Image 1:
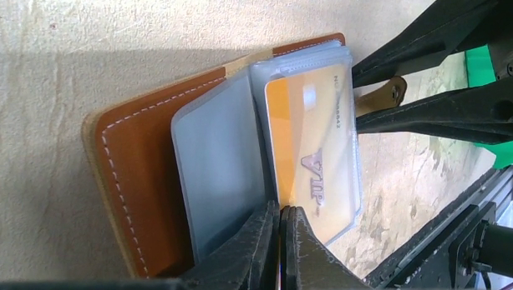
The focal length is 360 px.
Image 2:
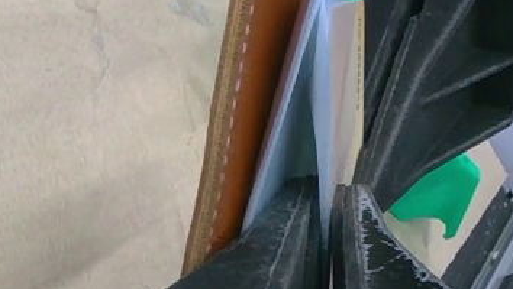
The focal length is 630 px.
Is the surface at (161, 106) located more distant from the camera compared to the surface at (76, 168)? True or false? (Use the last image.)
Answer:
True.
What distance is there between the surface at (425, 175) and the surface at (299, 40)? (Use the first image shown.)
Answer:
Around 0.209 m.
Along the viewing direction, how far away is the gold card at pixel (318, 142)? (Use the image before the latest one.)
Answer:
Around 0.157 m.
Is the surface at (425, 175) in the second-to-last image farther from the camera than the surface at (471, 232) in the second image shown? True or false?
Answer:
False.
